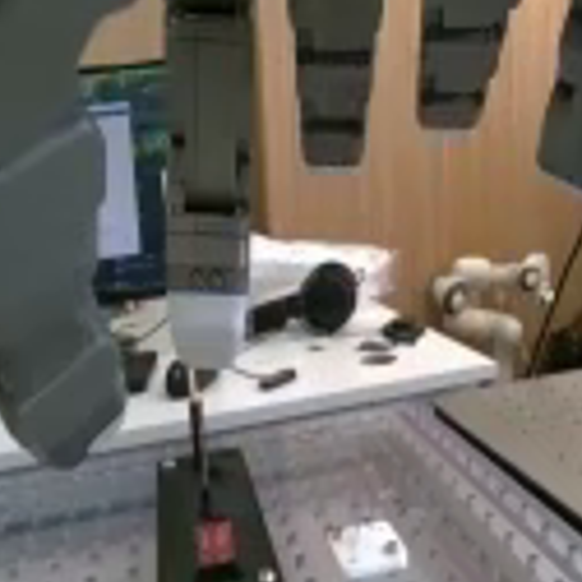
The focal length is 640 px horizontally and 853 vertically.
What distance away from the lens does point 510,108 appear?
305.7 cm

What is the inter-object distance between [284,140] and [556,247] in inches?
58.10

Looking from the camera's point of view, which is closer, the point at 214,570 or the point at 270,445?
the point at 214,570

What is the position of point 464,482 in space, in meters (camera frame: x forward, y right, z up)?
(0.442, 0.124, -0.103)

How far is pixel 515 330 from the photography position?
9.210 feet

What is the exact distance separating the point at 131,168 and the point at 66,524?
807 millimetres

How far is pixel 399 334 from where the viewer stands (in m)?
1.111

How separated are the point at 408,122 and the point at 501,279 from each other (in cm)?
67.9

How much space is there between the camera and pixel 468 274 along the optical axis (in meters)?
2.820

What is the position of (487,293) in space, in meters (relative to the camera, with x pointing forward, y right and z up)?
(2.989, 0.930, -0.012)

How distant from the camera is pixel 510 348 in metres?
2.816

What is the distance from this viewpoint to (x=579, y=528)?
15.10 inches

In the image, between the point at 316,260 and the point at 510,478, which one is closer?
the point at 510,478

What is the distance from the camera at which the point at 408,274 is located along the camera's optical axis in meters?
2.932

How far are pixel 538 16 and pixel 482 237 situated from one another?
82.9 cm

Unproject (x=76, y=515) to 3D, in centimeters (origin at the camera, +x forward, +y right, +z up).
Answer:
(45.4, -15.6, -12.3)

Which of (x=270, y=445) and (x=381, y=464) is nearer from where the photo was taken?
(x=381, y=464)

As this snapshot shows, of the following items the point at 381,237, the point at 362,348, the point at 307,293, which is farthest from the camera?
the point at 381,237

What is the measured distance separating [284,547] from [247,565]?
43 mm

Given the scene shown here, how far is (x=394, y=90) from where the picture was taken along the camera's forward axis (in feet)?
9.402

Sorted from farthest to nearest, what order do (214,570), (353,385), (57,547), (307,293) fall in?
(307,293) → (353,385) → (57,547) → (214,570)

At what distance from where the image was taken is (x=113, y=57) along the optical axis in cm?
279.1

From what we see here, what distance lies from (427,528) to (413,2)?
2.743 m
